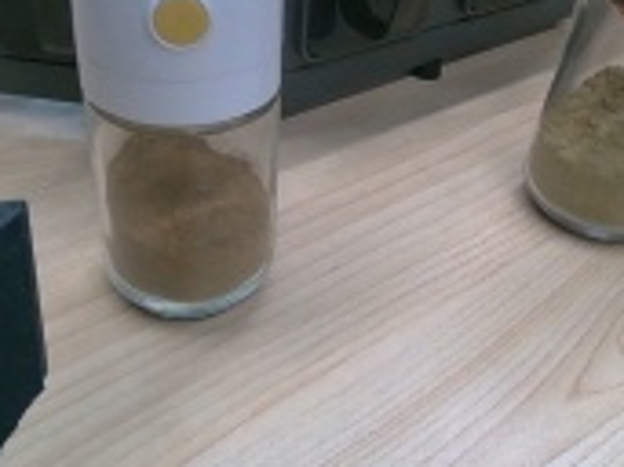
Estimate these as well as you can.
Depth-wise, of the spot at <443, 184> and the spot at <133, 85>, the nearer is the spot at <133, 85>.
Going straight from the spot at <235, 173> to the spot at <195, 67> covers 4.1 centimeters.
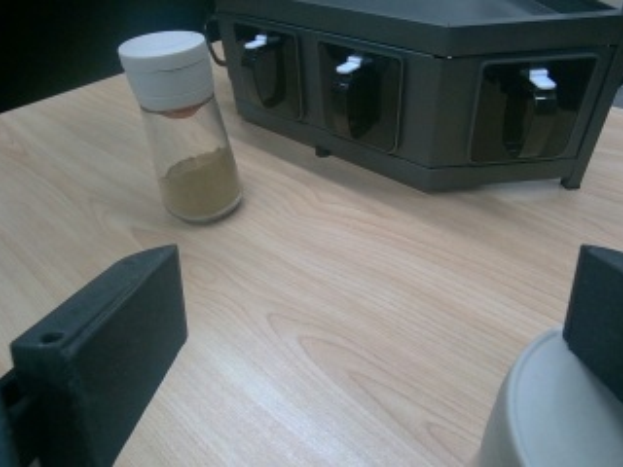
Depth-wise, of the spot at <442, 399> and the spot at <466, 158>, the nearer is the spot at <442, 399>.
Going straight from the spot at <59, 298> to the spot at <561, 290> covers 34.0 centimeters.
